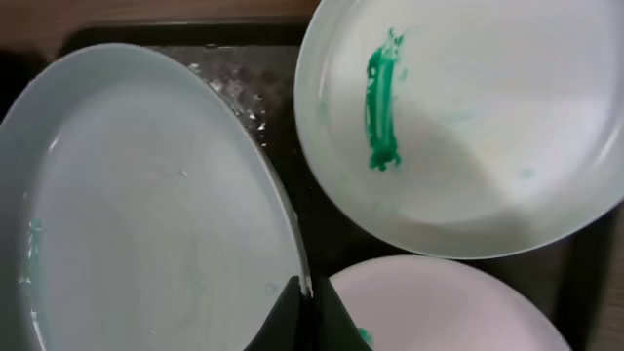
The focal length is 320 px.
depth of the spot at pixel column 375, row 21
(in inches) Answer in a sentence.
The depth of the spot at pixel column 375, row 21 is 7.2 in.
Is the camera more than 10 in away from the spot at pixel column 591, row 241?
No
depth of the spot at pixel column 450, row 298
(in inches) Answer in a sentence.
The camera sees the spot at pixel column 450, row 298 at a depth of 8.1 in.
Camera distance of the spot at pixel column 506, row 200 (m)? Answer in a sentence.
The spot at pixel column 506, row 200 sits 0.185 m from the camera.
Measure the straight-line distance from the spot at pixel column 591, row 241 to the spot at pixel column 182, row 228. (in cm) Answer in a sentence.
The distance of the spot at pixel column 591, row 241 from the spot at pixel column 182, row 228 is about 22.4 cm.
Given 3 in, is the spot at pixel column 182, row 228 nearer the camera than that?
No
